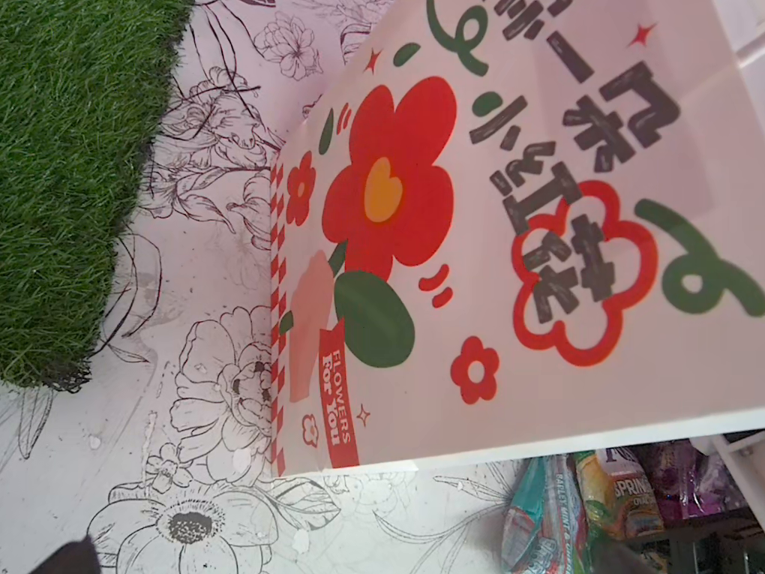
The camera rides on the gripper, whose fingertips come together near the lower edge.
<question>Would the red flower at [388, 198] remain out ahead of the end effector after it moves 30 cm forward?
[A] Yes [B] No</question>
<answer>[B]</answer>
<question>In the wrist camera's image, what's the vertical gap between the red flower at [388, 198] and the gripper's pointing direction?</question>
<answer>up: 1.7 cm</answer>
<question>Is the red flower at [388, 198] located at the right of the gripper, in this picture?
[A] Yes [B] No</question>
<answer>[A]</answer>
